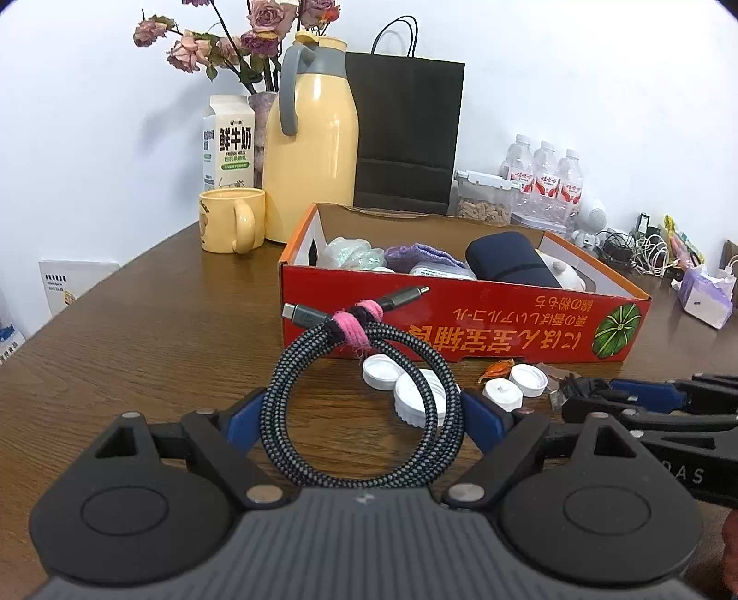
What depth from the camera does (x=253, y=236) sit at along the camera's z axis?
398 mm

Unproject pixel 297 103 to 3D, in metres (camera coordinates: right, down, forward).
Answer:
(-0.091, -0.270, 0.390)

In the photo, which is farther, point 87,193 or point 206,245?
point 87,193

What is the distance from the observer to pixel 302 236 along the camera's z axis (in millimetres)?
288

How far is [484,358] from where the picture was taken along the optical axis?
10.33 inches

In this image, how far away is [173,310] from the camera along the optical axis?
289 mm

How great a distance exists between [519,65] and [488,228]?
44.8 cm

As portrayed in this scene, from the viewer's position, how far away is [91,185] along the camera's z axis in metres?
0.664

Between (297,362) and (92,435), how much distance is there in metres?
0.146

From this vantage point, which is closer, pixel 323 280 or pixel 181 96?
pixel 323 280

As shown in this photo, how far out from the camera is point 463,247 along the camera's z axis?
44.5 centimetres

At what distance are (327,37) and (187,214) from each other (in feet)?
1.731

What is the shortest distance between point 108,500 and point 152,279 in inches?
14.35

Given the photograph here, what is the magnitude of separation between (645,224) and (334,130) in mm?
785

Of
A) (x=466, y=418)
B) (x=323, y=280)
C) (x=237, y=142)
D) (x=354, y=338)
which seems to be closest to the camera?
(x=466, y=418)

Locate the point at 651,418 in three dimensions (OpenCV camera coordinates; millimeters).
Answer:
(127, 49, 109)

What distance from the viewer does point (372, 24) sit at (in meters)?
0.520

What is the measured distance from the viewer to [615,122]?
0.569 m

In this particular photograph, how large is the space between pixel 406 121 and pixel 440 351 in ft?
1.473

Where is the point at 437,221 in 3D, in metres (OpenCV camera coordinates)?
(0.090, -0.112, 0.428)

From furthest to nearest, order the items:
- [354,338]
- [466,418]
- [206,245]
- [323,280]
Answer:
[206,245]
[323,280]
[354,338]
[466,418]

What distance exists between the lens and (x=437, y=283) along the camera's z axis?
21.9cm

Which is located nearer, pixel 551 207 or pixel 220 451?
pixel 220 451
